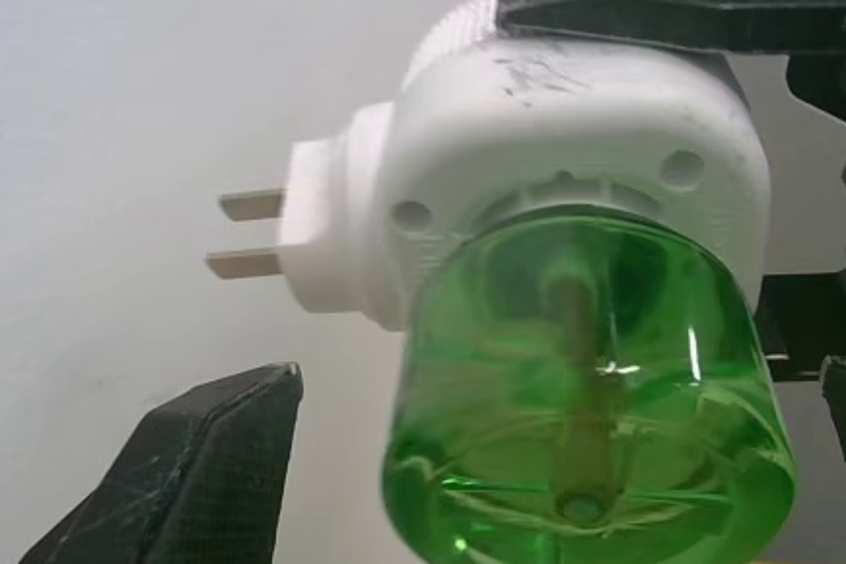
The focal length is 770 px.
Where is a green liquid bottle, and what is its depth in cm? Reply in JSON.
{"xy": [590, 452], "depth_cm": 8.6}
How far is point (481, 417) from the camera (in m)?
0.09
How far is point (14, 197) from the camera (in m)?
0.17
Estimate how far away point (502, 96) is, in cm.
9.3
